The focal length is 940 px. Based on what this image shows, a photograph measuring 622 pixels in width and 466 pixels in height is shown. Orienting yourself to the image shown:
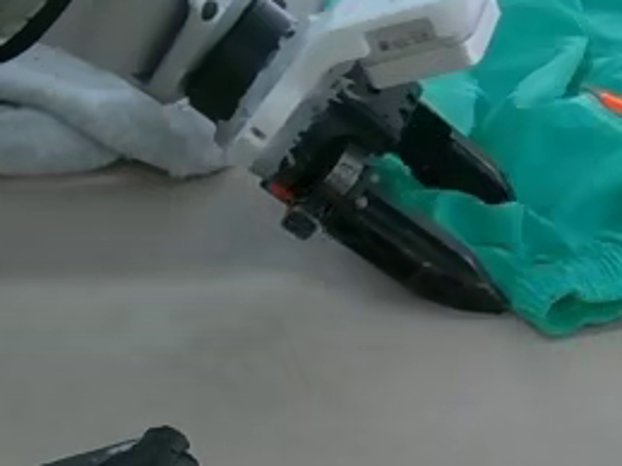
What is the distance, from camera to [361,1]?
0.318 meters

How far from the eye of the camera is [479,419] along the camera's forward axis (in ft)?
0.949

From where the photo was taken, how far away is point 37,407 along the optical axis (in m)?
0.285

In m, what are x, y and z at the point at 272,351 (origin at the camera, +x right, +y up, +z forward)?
(-0.012, -0.040, 0.314)

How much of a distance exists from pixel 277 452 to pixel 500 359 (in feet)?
0.287

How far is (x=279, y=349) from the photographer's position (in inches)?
12.41

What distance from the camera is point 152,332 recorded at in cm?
31.9

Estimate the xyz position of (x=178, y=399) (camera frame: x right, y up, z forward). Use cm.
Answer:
(-4.0, -5.2, 29.2)

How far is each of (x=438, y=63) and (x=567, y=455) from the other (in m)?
0.134

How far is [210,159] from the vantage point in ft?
1.334

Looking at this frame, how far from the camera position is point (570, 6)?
0.503 metres

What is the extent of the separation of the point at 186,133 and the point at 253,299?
9.8 centimetres

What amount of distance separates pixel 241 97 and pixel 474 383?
0.419 ft

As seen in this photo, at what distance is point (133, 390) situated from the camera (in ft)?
0.964

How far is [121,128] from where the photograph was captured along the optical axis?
40.1cm

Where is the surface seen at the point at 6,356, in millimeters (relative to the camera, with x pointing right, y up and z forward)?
(-94, -39, 304)

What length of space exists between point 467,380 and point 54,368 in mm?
131
